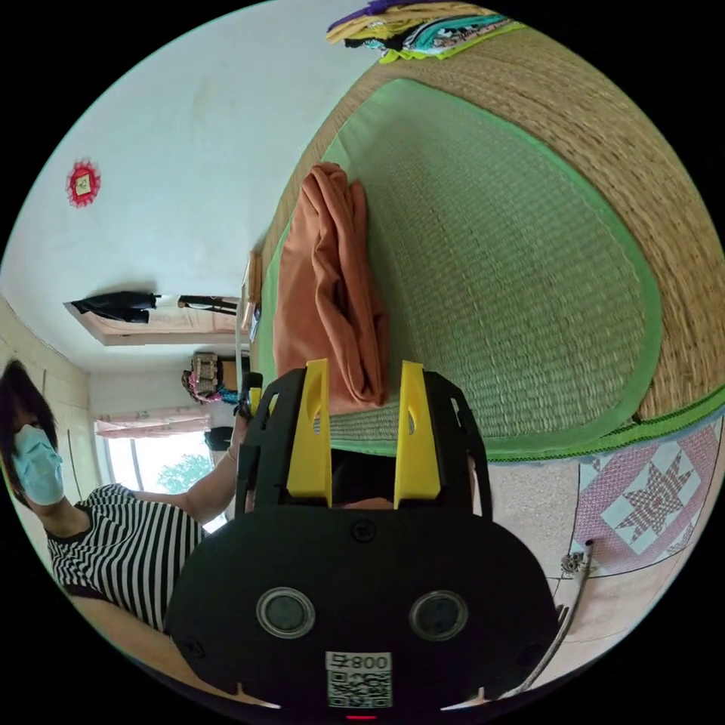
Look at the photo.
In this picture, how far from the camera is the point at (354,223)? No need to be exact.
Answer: about 15 in
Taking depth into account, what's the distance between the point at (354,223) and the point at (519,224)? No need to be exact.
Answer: about 13 in
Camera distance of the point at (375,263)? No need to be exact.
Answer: about 14 in
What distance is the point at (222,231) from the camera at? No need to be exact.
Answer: about 44 in
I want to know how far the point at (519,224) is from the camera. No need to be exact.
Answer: about 6 in
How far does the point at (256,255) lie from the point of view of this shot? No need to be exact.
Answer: about 55 in
